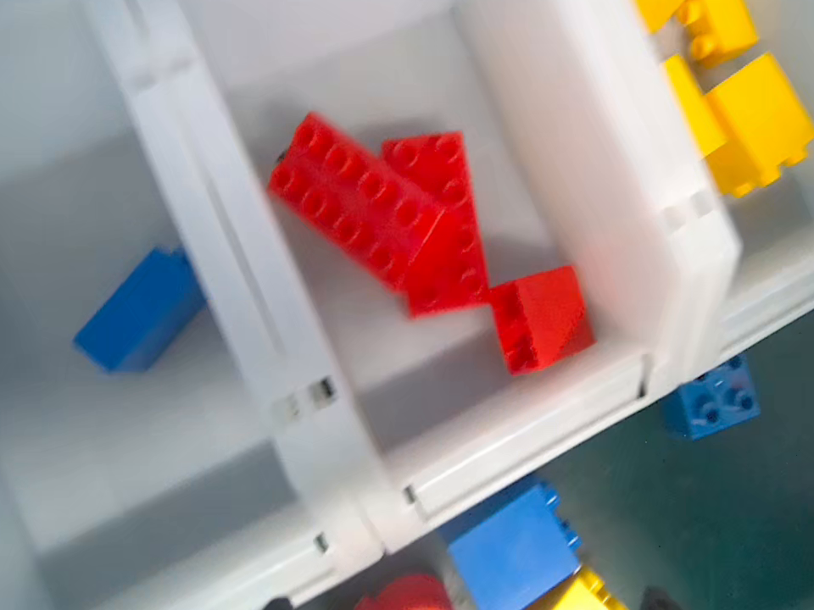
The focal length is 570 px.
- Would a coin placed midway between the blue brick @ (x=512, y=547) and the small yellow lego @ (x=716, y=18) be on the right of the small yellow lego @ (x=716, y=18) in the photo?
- No
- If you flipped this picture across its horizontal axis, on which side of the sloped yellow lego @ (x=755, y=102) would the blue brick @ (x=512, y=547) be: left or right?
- Left
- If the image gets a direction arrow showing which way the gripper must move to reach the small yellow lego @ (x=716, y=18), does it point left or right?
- Right
